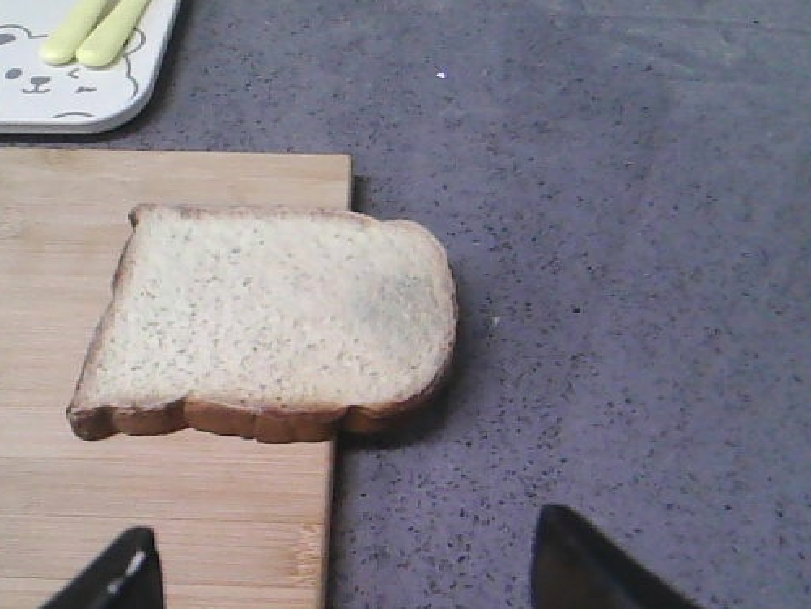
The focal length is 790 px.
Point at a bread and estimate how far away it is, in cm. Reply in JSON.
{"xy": [272, 324], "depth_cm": 30.5}
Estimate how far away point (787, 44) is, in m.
0.466
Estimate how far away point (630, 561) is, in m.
0.096
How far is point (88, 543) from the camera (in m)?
0.271
